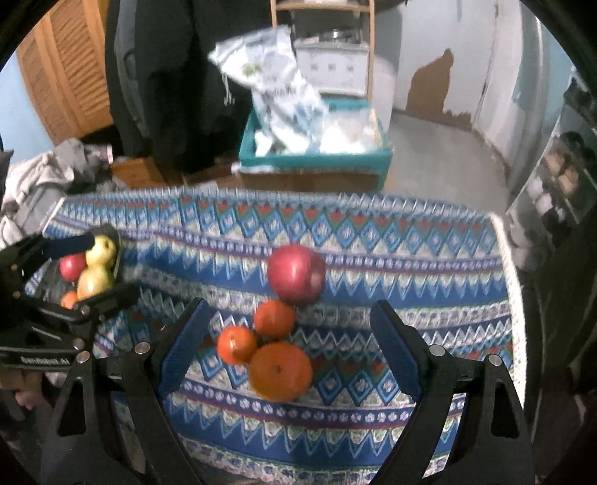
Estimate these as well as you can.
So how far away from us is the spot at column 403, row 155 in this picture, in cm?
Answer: 101.3 centimeters
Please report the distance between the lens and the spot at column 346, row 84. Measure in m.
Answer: 0.566 meters
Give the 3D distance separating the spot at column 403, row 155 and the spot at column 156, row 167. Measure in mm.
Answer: 1154 millimeters
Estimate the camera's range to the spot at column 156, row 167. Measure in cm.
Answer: 79.4 centimeters
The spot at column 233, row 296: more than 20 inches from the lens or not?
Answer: No
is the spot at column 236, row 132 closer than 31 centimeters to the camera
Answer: No
